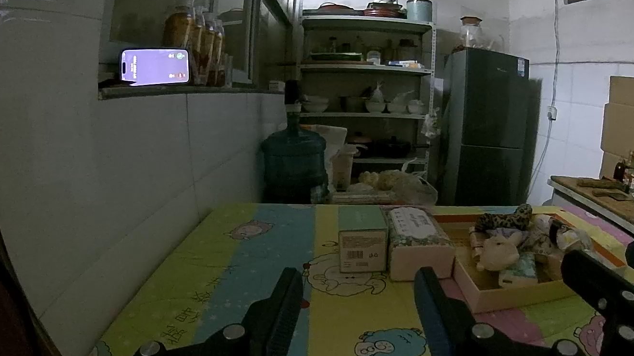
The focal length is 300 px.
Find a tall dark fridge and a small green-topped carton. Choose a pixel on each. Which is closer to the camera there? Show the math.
Tall dark fridge: pixel (484, 114), depth: about 195.5 cm
Small green-topped carton: pixel (362, 223), depth: about 40.0 cm
Comparison: 40.0 < 195.5
Closer to the camera: small green-topped carton
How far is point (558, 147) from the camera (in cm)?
185.2
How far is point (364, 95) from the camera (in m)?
2.24
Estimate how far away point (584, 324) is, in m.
0.27
